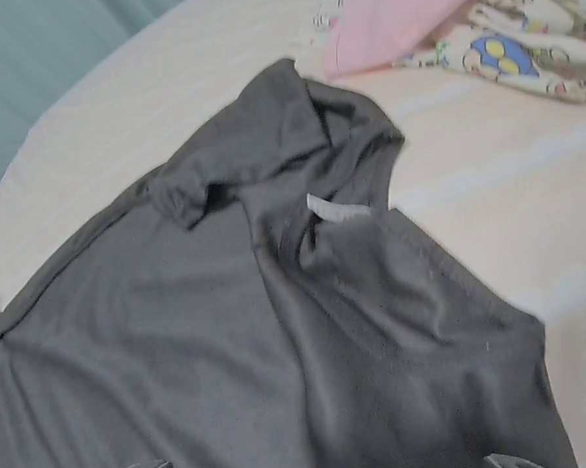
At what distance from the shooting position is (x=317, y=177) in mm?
205

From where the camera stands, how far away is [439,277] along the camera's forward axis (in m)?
0.136

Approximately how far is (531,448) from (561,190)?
0.127 m

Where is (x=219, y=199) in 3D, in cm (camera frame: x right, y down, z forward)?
(-5.3, -2.6, 24.6)

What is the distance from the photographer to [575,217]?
5.27 inches

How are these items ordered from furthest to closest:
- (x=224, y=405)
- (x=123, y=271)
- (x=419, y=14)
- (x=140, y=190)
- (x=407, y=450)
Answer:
(x=140, y=190) > (x=123, y=271) > (x=419, y=14) > (x=224, y=405) > (x=407, y=450)

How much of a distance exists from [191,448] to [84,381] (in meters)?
0.128

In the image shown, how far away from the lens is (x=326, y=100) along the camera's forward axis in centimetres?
23.2

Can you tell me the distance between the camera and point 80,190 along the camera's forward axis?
1.431 ft

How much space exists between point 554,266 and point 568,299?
17mm

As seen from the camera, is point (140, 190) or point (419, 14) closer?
point (419, 14)

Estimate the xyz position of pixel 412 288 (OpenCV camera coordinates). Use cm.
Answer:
(5.2, 2.3, 14.0)

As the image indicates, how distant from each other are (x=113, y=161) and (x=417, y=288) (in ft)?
1.379

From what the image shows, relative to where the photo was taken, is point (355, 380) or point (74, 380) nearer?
point (355, 380)

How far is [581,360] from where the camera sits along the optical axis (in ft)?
0.334

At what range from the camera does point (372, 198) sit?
0.611 ft

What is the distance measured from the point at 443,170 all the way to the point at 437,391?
0.121 meters

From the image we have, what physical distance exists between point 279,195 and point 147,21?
1538 millimetres

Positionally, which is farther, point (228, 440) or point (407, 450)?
point (228, 440)

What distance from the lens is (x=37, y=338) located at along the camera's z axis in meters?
0.291

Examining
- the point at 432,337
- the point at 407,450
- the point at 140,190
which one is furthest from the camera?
the point at 140,190

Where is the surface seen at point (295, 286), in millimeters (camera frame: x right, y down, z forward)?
(1, 24, 151)

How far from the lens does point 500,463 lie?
67 mm
